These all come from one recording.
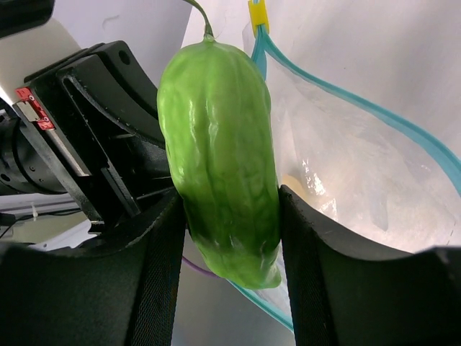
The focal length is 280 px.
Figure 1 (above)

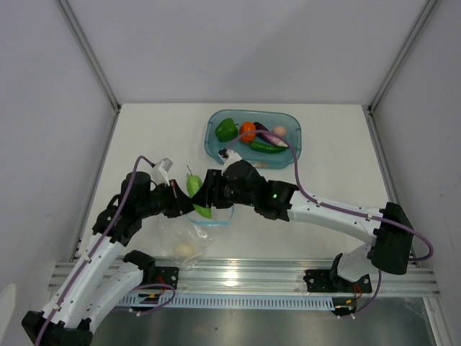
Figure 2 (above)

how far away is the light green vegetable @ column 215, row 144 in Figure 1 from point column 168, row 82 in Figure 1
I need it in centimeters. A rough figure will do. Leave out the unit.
3
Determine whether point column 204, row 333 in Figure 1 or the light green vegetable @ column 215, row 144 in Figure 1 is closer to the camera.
light green vegetable @ column 215, row 144 in Figure 1
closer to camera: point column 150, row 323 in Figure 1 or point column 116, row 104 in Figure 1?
point column 150, row 323 in Figure 1
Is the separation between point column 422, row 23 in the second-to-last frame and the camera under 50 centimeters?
Yes.
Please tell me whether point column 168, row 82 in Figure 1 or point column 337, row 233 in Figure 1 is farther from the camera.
point column 168, row 82 in Figure 1
